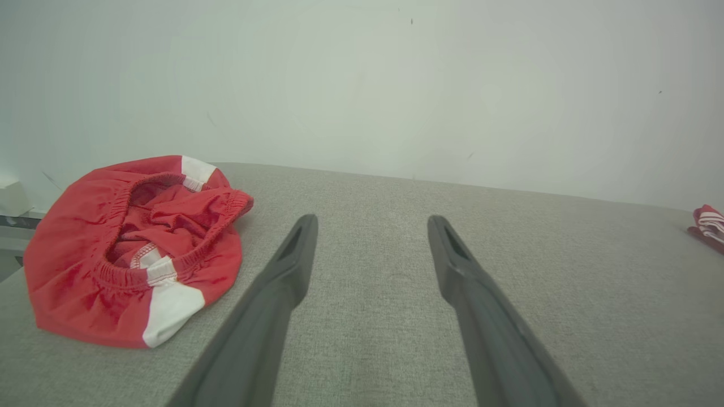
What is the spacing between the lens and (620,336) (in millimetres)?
217

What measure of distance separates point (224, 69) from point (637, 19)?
0.830m

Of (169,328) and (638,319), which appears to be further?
(638,319)

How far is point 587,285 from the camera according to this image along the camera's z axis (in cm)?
26.2

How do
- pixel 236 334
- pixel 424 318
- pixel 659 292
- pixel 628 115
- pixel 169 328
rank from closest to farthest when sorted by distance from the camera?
pixel 236 334
pixel 169 328
pixel 424 318
pixel 659 292
pixel 628 115

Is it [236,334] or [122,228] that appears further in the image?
[122,228]

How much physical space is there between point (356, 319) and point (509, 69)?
587 mm

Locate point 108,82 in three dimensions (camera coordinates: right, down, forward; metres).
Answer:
(-0.543, -0.282, 0.548)

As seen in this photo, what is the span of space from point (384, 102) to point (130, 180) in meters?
0.465

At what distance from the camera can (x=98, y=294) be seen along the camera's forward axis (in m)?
0.188

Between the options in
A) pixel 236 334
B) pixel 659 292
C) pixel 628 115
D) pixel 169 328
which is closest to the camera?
pixel 236 334

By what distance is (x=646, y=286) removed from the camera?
26.9 centimetres

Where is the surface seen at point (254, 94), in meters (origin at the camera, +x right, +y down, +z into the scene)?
(-0.229, -0.253, 0.568)

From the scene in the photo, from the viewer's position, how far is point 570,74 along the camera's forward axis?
54.8 cm

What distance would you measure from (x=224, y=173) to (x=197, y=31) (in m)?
0.322

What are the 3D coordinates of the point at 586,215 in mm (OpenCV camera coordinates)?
(332, 0, 397)

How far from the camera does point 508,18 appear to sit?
0.502 metres

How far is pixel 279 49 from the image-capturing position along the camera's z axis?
529 mm

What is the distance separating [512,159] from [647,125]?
317mm

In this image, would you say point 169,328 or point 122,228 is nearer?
point 169,328

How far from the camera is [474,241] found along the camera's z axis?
307 millimetres

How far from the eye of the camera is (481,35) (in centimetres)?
51.7

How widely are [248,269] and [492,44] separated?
594 mm
